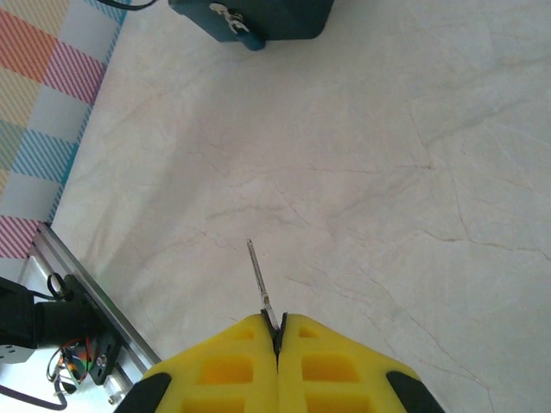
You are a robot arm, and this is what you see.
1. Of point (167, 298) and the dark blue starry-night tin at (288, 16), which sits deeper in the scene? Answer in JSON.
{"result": "point (167, 298)"}
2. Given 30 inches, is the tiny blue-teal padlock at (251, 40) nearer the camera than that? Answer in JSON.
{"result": true}
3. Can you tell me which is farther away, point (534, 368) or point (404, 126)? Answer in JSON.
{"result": "point (404, 126)"}
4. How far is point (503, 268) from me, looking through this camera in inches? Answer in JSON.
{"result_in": 8.1}
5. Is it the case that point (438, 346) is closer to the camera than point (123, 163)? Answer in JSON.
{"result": true}
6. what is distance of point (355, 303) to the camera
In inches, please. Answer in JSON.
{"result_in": 10.1}
